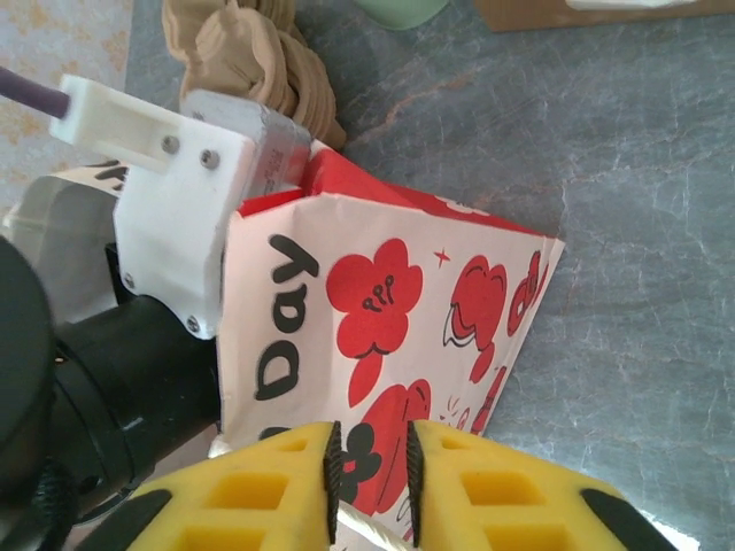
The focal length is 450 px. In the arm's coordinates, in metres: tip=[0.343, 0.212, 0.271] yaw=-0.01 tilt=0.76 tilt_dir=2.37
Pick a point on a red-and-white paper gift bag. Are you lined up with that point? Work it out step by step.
Red-and-white paper gift bag: pixel (381, 301)
Going straight down, the gripper lands at: (585, 335)
Gap right in the image ≈ -0.035 m
Gap up in the image ≈ 0.028 m
Image right, in the arm's axes = (cos(yaw), sin(yaw)) = (cos(-0.01), sin(-0.01)) = (1.000, -0.010)
Image up, in the arm's axes = (-sin(yaw), cos(yaw)) = (0.010, 1.000)
Move = gap right × image right + gap up × image up = -0.035 × (1.000, -0.010) + 0.028 × (0.010, 1.000) = (-0.035, 0.028) m
New position = tip + move = (0.343, 0.212) + (-0.035, 0.028) = (0.308, 0.240) m
Length of the move = √((-0.035)² + 0.028²) = 0.045 m
Lined up (within 0.02 m)? 0.045 ≥ 0.02, so no
